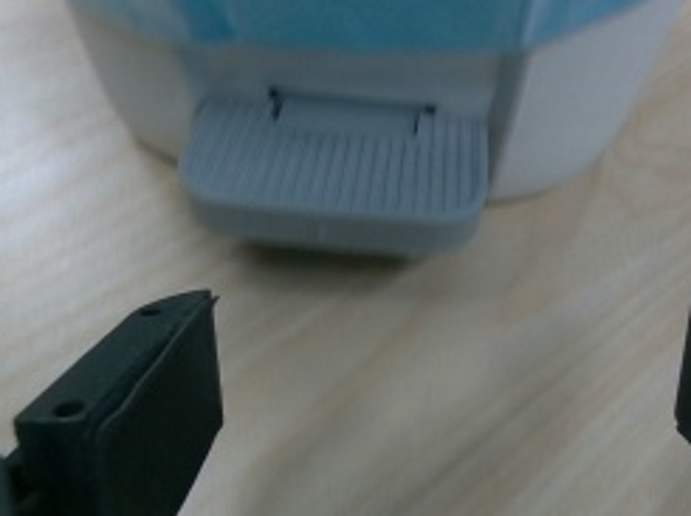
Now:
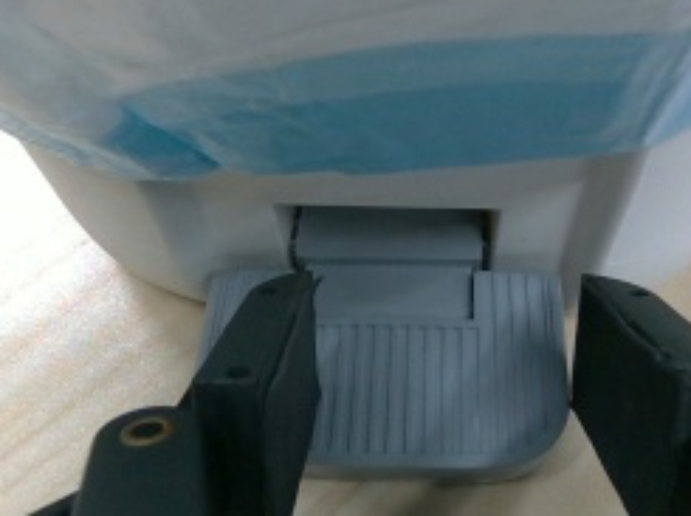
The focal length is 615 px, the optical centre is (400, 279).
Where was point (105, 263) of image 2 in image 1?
[124, 140]
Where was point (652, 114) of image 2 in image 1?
[524, 14]
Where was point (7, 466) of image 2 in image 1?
[45, 270]
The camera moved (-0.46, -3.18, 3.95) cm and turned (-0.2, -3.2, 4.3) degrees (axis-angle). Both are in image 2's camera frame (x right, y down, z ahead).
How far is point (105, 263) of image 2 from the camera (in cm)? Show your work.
Same point in image 1: (124, 140)
Lens distortion: small
With the camera's turn undone = (124, 140) rotated by (0.2, 3.2, -4.3) degrees = (155, 160)
Parallax in y = 160 - 263 = -103 px
Pixels from centre = 160 - 279 = -119 px
Depth = (focal length * move down - pixels from centre * move ahead) / parallax = (615 * (-3.18) - (-119) * 3.95) / (-103) = (-1955.7 - (-470.05)) / (-103) = -1485.65 / (-103) = 14.4 cm
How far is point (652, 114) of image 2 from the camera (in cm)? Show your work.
Same point in image 1: (524, 14)
Lens distortion: small
With the camera's turn undone = (524, 14) rotated by (0.2, 3.2, -4.3) degrees = (540, -2)
Parallax in y = -2 - 114 = -116 px
Pixels from centre = -2 - 279 = -281 px
Depth = (focal length * move down - pixels from centre * move ahead) / parallax = (615 * (-3.18) - (-281) * 3.95) / (-116) = (-1955.7 - (-1109.95)) / (-116) = -845.75 / (-116) = 7.3 cm
